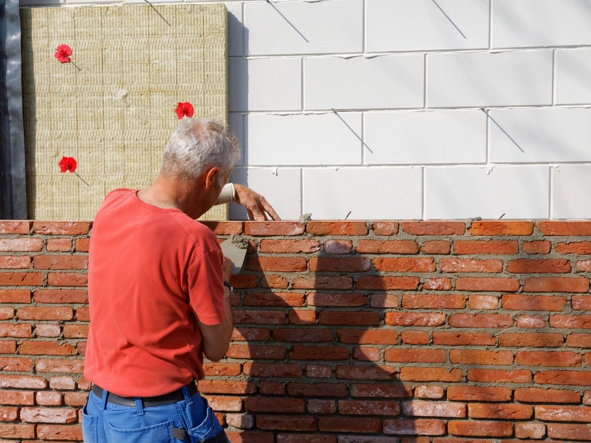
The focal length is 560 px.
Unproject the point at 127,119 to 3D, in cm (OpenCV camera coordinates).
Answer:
(-89, -54, 296)

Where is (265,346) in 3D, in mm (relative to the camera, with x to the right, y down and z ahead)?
(-150, 619, 2774)

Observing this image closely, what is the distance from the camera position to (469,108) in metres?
2.88

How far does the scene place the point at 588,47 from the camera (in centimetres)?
283

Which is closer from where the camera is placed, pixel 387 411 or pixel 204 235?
pixel 204 235

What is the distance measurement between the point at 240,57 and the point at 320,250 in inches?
44.0

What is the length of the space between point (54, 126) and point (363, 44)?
169cm

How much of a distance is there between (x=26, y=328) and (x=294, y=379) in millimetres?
1406

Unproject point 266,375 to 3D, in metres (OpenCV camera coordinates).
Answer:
(-0.15, 0.76, 2.78)

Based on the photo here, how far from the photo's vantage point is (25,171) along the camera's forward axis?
300 centimetres

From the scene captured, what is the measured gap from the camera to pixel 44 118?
3.00 metres

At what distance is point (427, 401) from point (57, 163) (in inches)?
89.0

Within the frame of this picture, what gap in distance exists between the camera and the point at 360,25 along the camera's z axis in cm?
290

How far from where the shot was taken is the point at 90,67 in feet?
9.70

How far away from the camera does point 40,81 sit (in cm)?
299

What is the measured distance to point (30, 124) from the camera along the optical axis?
300 cm

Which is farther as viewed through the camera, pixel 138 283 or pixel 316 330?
pixel 316 330

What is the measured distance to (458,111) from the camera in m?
2.88

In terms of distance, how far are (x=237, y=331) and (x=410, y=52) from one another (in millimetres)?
1667

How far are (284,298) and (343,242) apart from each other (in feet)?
1.31
